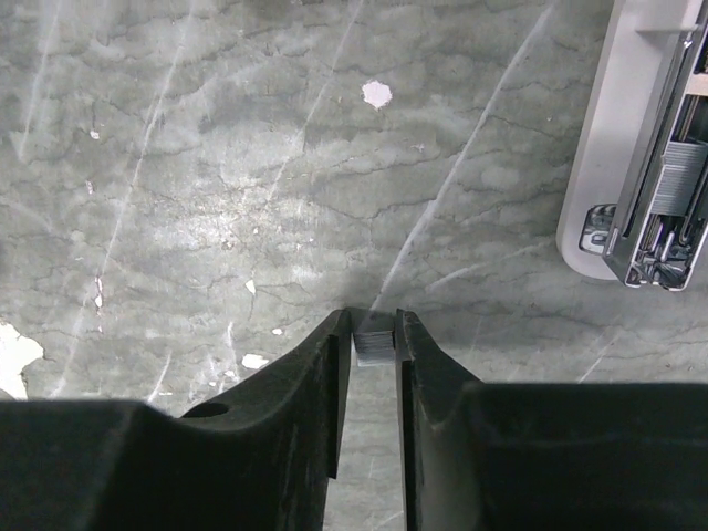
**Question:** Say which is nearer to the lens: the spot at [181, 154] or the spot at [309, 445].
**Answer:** The spot at [309, 445].

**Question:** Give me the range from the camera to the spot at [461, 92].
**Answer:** 4.7 inches.

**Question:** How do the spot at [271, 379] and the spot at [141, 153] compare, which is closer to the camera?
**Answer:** The spot at [271, 379].

